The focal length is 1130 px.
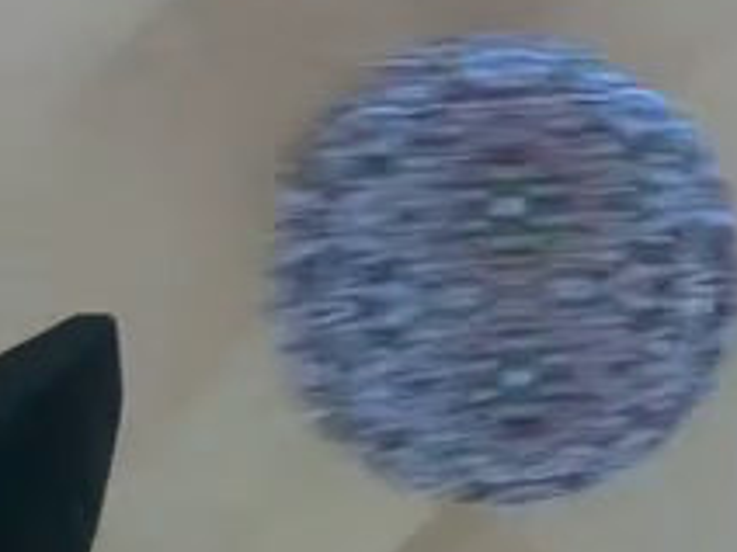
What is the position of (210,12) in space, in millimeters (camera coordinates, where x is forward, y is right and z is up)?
(170, -25, 41)

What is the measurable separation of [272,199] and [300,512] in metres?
0.056

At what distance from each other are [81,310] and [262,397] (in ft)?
0.110

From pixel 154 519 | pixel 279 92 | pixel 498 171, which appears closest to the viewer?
pixel 498 171

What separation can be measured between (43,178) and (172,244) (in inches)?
0.91

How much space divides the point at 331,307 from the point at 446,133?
27mm

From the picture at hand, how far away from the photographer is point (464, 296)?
0.147 m

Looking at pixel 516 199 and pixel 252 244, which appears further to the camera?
pixel 252 244

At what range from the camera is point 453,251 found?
0.478 ft

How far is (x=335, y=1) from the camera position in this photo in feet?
0.560

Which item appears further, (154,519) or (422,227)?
(154,519)

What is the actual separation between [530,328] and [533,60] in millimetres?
35

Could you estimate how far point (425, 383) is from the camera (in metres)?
0.149

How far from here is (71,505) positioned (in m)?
0.095

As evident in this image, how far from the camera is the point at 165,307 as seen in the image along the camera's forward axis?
0.611ft

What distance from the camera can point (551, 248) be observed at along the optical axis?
0.147 meters

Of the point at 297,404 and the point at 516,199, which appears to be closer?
the point at 516,199

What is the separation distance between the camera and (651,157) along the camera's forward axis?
5.73 inches

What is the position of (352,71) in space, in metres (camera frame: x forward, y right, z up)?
(0.174, -0.003, 0.032)

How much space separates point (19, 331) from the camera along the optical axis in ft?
0.612

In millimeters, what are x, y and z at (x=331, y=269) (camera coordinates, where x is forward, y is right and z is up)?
(145, -5, 1)

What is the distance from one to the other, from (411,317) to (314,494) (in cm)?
6.3

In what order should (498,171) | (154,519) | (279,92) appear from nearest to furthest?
(498,171)
(279,92)
(154,519)
